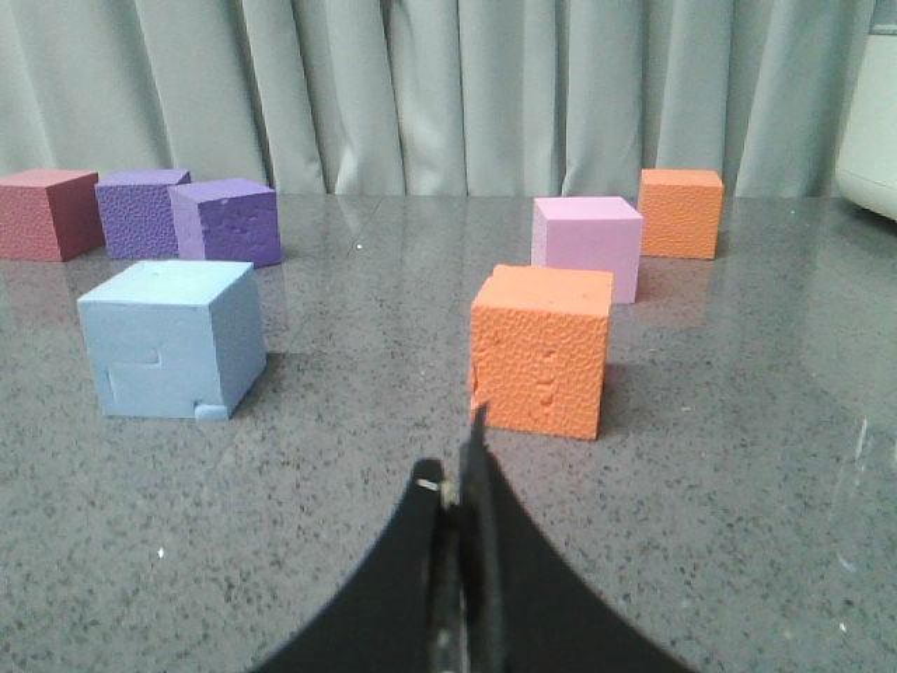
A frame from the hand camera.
In this image, the depth of the orange cube at (540, 318) is roughly 0.295 m.
To be in line with the orange cube at (540, 318), the fingertips should slide 0.037 m right.
